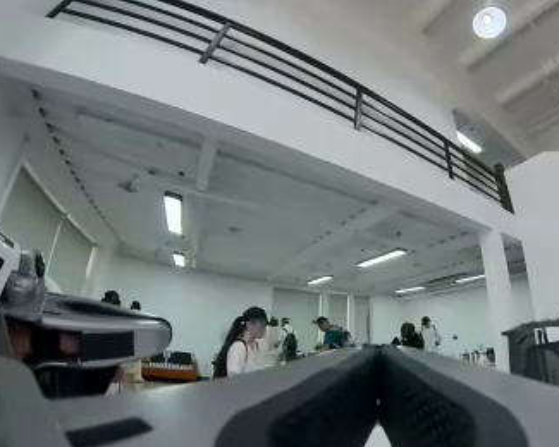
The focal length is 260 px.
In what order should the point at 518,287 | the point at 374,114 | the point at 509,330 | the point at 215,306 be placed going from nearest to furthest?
the point at 509,330
the point at 374,114
the point at 518,287
the point at 215,306

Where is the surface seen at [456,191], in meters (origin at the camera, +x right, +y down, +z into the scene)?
(2.084, -0.392, 2.590)

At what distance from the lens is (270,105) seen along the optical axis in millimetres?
2052

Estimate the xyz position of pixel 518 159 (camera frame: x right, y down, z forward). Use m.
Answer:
(5.667, -1.647, 4.391)

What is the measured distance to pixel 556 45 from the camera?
2.660 meters

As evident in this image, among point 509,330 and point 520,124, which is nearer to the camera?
point 509,330

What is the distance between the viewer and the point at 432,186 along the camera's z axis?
2.436 meters

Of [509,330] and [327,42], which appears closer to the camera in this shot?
[509,330]

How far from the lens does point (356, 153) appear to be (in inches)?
86.30

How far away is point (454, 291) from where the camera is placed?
645.7 centimetres

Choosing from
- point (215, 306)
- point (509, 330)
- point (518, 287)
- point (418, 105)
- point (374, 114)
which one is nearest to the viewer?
point (509, 330)

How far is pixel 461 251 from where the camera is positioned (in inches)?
174.25

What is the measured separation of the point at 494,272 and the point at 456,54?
15.734 feet

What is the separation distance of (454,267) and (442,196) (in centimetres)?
417.6

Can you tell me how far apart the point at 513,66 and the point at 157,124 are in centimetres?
676.9

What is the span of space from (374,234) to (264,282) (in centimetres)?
447.4

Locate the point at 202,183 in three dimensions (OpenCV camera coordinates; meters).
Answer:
(-0.801, -0.404, 2.780)

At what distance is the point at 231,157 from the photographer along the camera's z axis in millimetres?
2637

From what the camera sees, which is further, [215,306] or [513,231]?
[215,306]

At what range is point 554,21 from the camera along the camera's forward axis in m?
2.312

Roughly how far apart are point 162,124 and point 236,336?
191.4cm

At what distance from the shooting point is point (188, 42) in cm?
225.8

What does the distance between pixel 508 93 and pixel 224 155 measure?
21.390 ft
